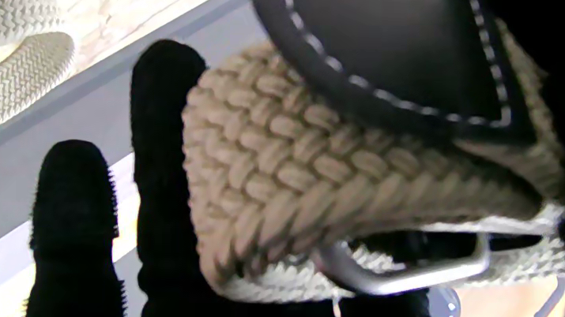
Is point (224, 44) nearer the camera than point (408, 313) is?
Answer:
No.
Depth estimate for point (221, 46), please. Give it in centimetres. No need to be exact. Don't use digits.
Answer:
Forty-one centimetres.
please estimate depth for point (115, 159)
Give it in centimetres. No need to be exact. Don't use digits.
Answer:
Thirty-seven centimetres.
